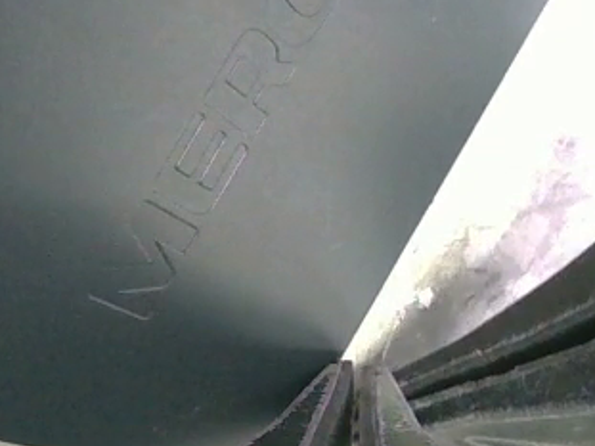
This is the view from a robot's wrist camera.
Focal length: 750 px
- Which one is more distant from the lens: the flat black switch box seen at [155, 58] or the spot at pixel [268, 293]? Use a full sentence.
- Measured from the camera, the farther of the flat black switch box seen at [155, 58] and the spot at pixel [268, 293] is the spot at pixel [268, 293].
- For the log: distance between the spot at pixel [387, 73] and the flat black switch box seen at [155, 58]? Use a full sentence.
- As the crow flies, the spot at pixel [387, 73] to the flat black switch box seen at [155, 58] is 0.043 m.
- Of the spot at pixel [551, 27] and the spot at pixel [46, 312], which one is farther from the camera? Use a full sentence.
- As for the spot at pixel [46, 312] and the spot at pixel [551, 27], the farther away is the spot at pixel [551, 27].
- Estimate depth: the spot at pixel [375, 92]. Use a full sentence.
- The spot at pixel [375, 92] appears at a camera distance of 0.131 m.
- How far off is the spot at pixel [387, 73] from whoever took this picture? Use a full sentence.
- Along the camera's viewing axis, the spot at pixel [387, 73] is 0.131 m out.
